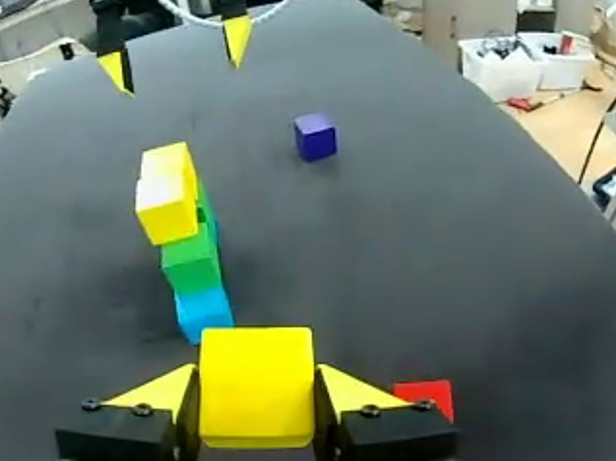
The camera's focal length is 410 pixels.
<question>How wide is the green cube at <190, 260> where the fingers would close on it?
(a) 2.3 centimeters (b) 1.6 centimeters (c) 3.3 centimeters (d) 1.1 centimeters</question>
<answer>c</answer>
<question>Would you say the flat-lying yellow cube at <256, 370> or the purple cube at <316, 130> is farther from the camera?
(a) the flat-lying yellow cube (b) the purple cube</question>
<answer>b</answer>
